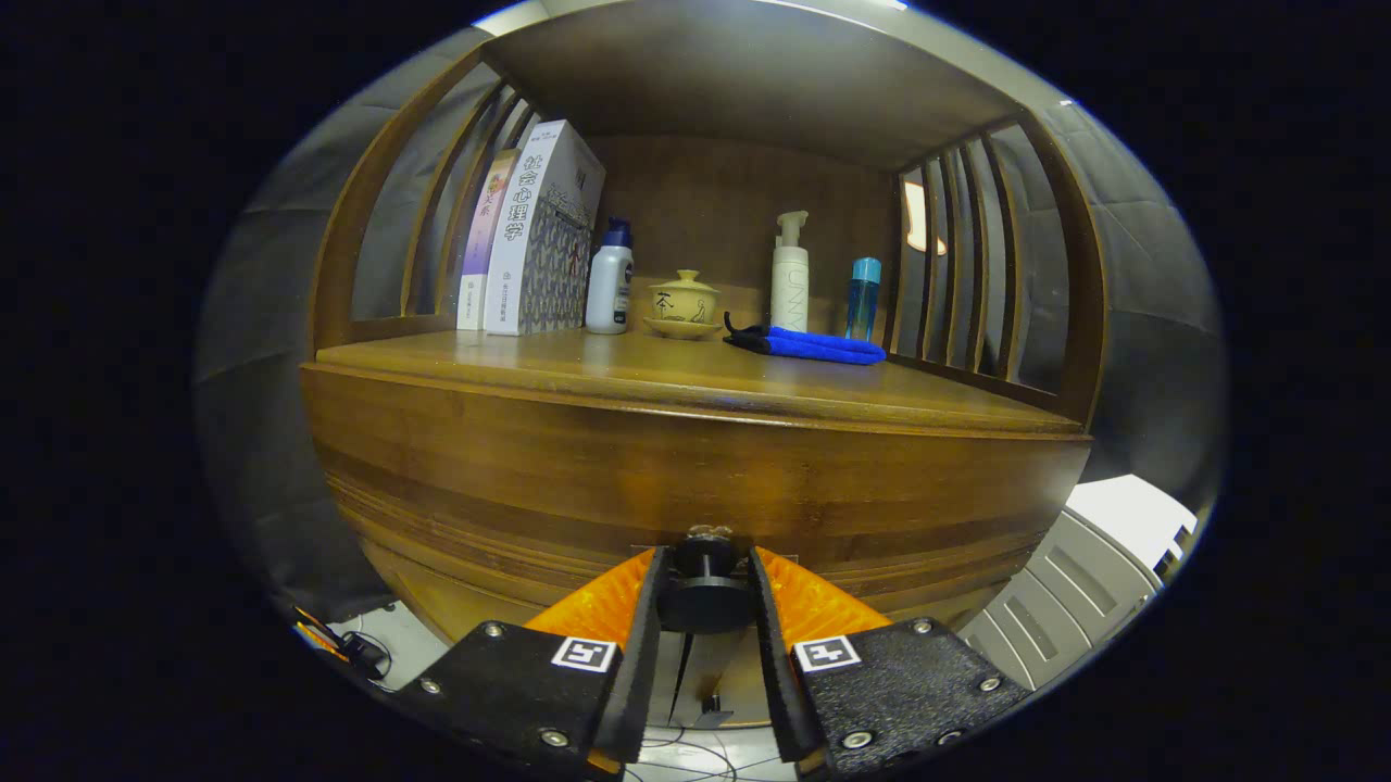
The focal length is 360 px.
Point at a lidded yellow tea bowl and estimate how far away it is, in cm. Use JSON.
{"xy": [683, 304], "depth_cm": 33.8}
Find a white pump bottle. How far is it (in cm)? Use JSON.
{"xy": [790, 277], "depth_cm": 36.9}
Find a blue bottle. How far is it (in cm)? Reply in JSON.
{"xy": [863, 299], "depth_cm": 36.9}
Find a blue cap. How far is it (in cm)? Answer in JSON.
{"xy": [619, 234], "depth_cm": 31.3}
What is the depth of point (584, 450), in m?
0.129
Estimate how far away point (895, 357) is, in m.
0.434
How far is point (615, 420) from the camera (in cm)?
12.8
